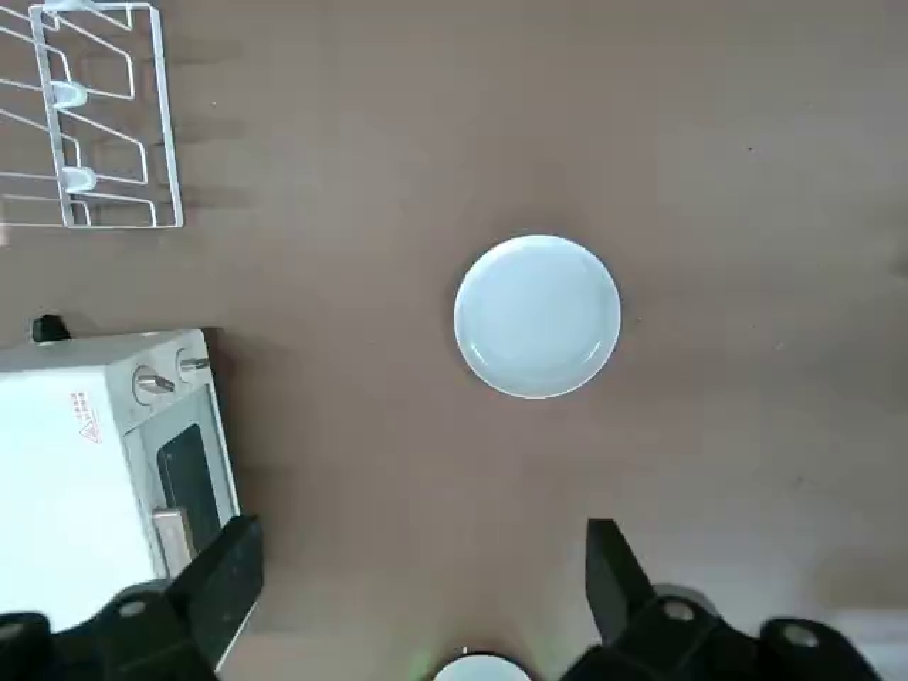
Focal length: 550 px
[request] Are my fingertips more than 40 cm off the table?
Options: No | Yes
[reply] Yes
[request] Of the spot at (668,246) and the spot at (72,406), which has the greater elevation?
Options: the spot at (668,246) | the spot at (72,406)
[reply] the spot at (72,406)
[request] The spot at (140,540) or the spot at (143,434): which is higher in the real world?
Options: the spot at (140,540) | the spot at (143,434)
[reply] the spot at (140,540)
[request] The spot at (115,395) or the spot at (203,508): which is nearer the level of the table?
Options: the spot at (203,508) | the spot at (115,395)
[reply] the spot at (203,508)
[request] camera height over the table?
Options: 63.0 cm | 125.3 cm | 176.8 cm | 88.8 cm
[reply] 63.0 cm
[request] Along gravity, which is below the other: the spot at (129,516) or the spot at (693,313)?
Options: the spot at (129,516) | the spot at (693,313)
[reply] the spot at (693,313)
